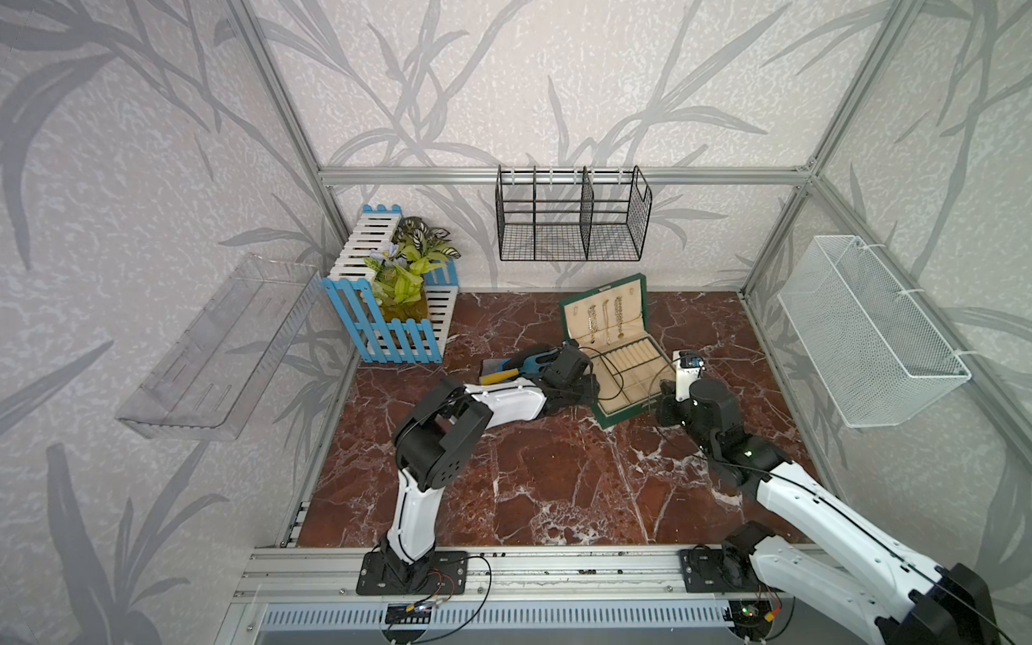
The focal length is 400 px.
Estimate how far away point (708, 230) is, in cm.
112.0
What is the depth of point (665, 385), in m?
0.769
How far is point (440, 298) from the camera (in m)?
1.210
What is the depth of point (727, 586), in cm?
73.0
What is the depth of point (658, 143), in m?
0.930
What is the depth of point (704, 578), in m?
0.739
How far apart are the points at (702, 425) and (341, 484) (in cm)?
75.5
